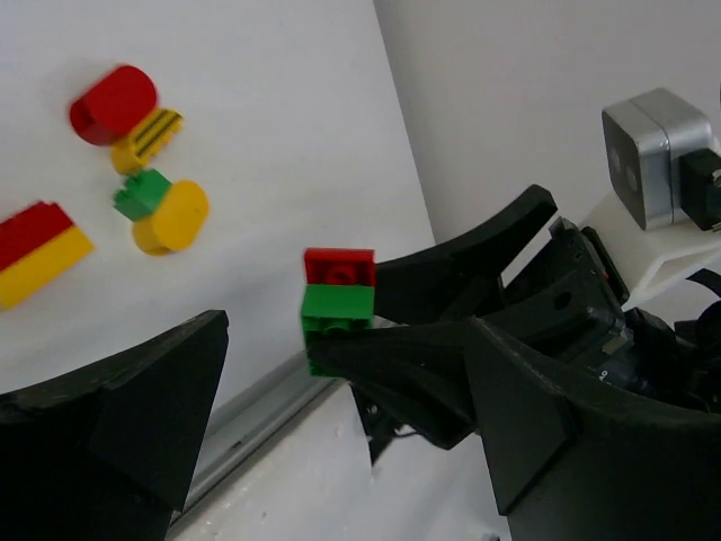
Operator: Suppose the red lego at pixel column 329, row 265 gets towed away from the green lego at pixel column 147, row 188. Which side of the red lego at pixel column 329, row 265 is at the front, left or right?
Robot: Right.
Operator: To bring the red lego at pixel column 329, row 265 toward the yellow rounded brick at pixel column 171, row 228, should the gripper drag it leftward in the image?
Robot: Yes.
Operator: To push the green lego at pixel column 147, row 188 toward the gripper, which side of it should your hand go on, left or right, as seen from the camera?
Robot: Left.
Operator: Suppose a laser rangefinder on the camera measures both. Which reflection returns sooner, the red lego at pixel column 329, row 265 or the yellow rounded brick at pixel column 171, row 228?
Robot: The red lego.
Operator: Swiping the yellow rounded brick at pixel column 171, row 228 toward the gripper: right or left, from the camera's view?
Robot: Right.
